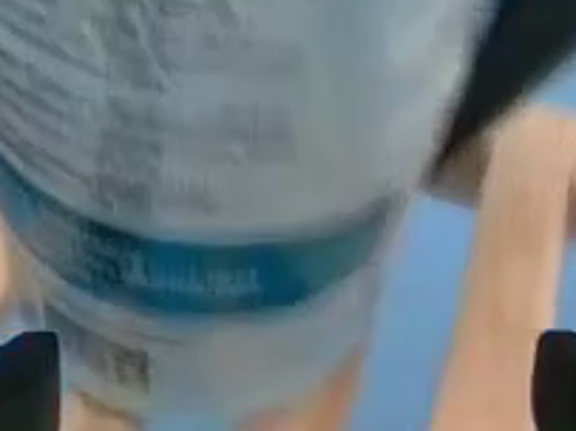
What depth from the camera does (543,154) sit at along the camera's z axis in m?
0.181

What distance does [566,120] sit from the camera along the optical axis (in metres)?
0.186

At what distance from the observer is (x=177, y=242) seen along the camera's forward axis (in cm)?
10.6

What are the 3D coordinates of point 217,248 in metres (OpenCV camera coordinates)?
(-0.009, 0.004, 0.107)

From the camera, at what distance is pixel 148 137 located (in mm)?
93

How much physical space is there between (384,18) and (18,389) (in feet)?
0.164

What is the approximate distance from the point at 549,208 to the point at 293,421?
2.61 inches

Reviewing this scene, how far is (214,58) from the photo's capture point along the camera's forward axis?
85 millimetres

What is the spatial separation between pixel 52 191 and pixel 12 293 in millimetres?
38

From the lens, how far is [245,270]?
11.1cm

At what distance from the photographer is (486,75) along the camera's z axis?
0.155 meters

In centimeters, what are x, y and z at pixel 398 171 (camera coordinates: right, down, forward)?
(1.3, -0.5, 11.4)

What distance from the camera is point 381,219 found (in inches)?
4.68

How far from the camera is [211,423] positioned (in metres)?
0.137

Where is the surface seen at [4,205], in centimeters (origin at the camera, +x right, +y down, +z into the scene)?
(-3.6, -0.1, 11.5)

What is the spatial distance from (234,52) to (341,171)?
0.024 meters

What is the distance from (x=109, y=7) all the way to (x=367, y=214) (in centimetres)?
4.6

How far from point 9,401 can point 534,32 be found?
0.104 meters
